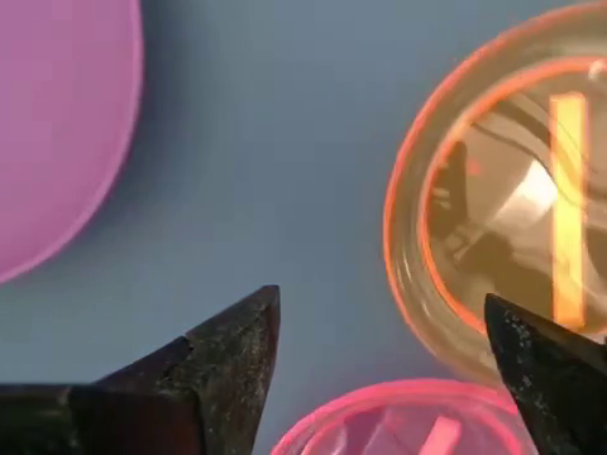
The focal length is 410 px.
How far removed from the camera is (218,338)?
7.6 cm

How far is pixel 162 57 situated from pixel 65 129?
4.4cm

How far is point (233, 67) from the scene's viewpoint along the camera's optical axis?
0.507ft

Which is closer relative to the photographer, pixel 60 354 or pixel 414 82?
pixel 414 82

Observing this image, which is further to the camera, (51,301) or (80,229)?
(51,301)

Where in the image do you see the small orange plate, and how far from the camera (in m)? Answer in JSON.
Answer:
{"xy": [558, 183], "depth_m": 0.153}

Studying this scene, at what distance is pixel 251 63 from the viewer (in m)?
0.153

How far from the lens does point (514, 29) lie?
0.463 ft

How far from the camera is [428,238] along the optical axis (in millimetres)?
164

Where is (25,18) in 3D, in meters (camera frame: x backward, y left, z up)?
(-0.149, 0.095, 0.072)

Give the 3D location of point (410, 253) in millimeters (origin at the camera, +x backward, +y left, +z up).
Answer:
(-166, -44, -11)

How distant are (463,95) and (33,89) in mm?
157

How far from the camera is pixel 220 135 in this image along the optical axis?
0.161 metres

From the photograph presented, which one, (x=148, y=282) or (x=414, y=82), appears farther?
(x=148, y=282)

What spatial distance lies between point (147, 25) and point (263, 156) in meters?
0.062

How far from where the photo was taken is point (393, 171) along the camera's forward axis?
0.520 feet

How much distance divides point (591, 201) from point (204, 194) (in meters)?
0.154

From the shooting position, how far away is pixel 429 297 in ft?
0.558
